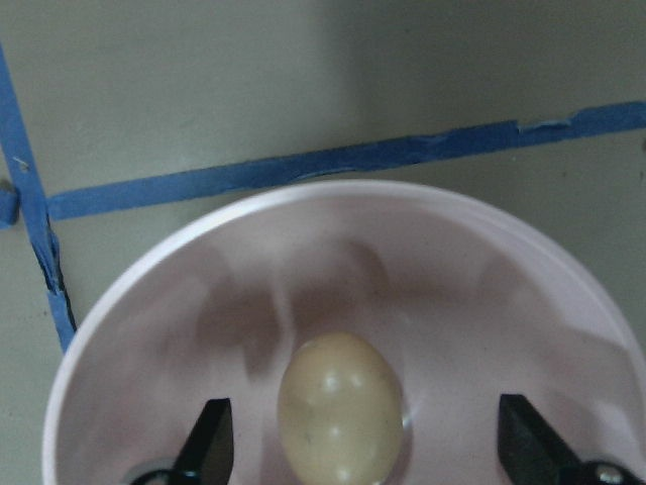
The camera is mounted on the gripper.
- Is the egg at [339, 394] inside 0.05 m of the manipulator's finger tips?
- Yes
